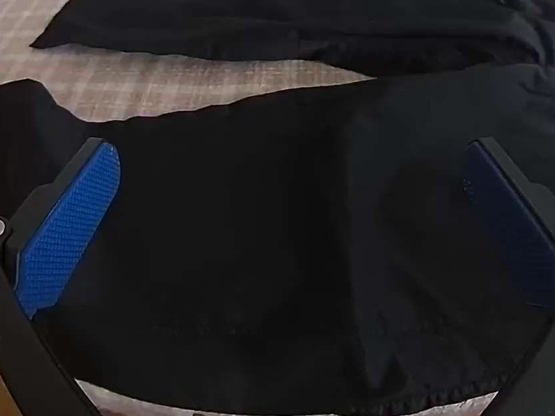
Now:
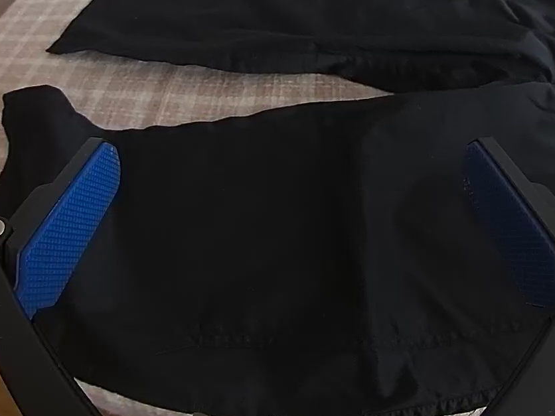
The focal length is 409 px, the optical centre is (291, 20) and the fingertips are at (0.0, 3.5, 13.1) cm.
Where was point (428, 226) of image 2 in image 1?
[414, 213]
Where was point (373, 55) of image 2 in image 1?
[356, 40]
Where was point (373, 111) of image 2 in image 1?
[356, 96]
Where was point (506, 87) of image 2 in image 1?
[493, 69]
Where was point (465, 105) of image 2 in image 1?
[451, 89]
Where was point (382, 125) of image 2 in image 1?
[365, 111]
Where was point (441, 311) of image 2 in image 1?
[428, 299]
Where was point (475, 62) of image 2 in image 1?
[461, 44]
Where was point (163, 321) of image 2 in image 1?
[148, 314]
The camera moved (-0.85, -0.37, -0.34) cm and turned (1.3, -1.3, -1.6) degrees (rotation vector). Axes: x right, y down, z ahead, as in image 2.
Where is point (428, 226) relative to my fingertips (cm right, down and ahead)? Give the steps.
In image 1: (414, 213)
Lens distortion: too large to triangulate
Depth by eye: about 21.3 cm
Right of the camera: about 8.2 cm
Down from the camera: about 12.4 cm
Offset = (right, down, depth) - fingertips = (8.2, 12.4, 21.3) - (0.0, 3.5, 13.1) = (8.2, 8.9, 8.2) cm
If I closed now, would that point be between the fingertips? no
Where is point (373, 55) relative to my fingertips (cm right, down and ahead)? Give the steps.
In image 1: (356, 40)
Lens distortion: small
Without the rotation = (356, 40) rotated by (-1.3, 1.3, 1.6) degrees = (365, 51)
Disparity in x = 365 - 373 = -8 px, too small to triangulate
Depth by eye: about 32.9 cm
Right of the camera = (x - centre x) * depth / focal length = (373 - 291) * 32.9 / 409 = 6.6 cm
Down from the camera = (y - centre y) * depth / focal length = (55 - 20) * 32.9 / 409 = 2.8 cm
Offset = (right, down, depth) - fingertips = (6.6, 2.8, 32.9) - (0.0, 3.5, 13.1) = (6.6, -0.7, 19.8) cm
If I closed now, would that point be between the fingertips? no
